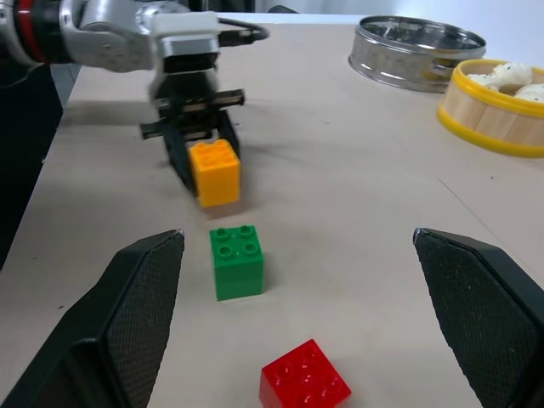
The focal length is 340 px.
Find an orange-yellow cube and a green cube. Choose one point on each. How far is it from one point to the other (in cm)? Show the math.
Orange-yellow cube: pixel (214, 161), depth ≈ 25.4 cm
Green cube: pixel (239, 258), depth ≈ 19.6 cm
Gap in the image plane ≈ 6.8 cm
Depth gap = 25.4 - 19.6 = 5.8 cm
Straight-line distance = √(gap in the image plane² + depth gap²) = √(6.8² + 5.8²) = 8.9 cm
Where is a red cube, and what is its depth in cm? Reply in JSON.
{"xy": [301, 378], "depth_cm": 14.6}
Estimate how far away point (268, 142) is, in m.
0.364
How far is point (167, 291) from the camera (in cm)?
8.7
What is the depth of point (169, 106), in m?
0.282
